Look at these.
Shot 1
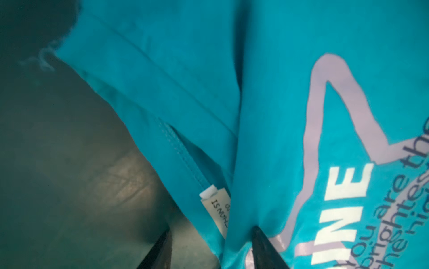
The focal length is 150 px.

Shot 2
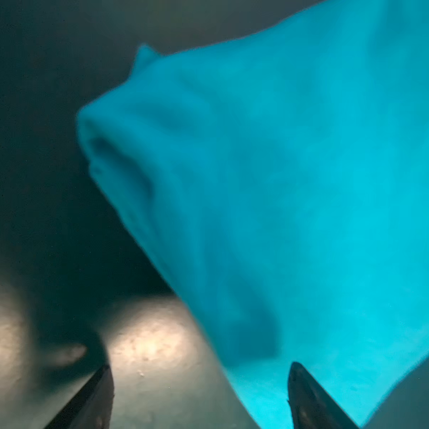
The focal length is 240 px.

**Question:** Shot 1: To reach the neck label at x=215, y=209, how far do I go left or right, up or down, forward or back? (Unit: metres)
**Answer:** 0.003 meters right / 0.013 meters up / 0.002 meters forward

